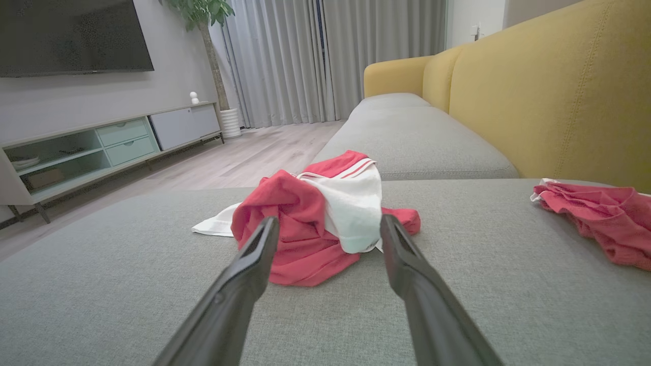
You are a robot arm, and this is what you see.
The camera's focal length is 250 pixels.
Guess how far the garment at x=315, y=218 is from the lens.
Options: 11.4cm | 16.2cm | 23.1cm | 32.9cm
23.1cm
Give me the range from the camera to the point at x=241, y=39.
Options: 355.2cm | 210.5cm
355.2cm
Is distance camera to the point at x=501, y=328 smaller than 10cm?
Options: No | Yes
No
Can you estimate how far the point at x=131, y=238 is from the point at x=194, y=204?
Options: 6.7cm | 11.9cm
11.9cm
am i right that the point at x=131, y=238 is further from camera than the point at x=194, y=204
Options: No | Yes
No
